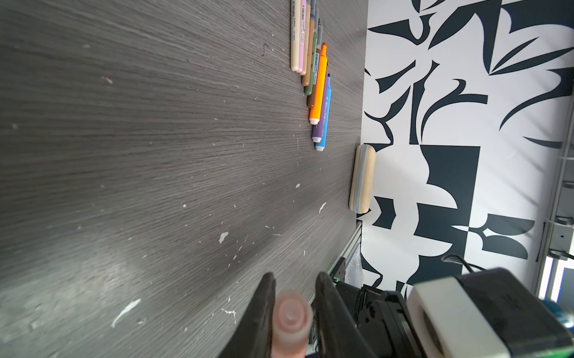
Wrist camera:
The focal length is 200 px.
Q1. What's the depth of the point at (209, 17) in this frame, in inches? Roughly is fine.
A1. That's 6 in.

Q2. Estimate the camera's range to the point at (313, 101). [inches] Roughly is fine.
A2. Depth: 12 in.

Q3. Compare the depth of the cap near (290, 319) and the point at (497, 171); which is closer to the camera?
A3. It looks like the cap near (290, 319) is nearer.

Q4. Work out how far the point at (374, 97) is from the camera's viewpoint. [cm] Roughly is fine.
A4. About 63 cm from the camera.

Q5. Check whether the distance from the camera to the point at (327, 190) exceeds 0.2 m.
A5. yes

